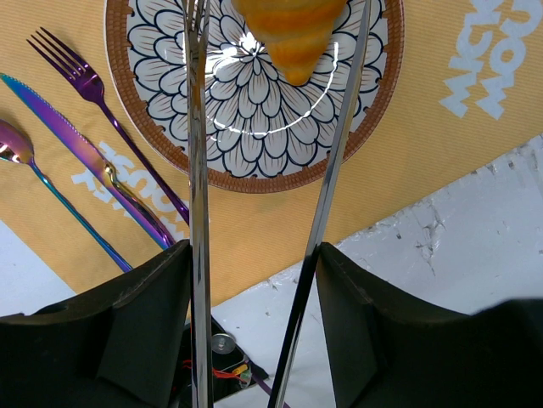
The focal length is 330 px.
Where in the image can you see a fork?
(89, 85)

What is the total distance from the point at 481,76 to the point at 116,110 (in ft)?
0.97

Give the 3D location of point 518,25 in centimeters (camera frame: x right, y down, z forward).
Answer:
(18.4, -13.4, 24.1)

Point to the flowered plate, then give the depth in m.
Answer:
(255, 127), 0.273 m

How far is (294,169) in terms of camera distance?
26.6 centimetres

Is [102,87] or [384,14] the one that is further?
[102,87]

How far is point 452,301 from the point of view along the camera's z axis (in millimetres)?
338

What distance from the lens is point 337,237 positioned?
0.32m

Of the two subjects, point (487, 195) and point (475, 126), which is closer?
point (475, 126)

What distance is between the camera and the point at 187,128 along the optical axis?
10.45 inches

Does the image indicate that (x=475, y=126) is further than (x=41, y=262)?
No

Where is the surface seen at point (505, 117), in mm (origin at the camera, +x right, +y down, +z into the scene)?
(192, -74, 265)

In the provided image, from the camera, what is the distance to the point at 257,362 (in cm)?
38.7

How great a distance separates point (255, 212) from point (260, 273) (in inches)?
2.66

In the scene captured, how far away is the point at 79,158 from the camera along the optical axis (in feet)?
0.97

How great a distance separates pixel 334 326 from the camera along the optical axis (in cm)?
11.0

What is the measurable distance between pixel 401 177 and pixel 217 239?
17.9cm

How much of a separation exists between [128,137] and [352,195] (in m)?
0.20

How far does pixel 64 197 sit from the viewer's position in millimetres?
315
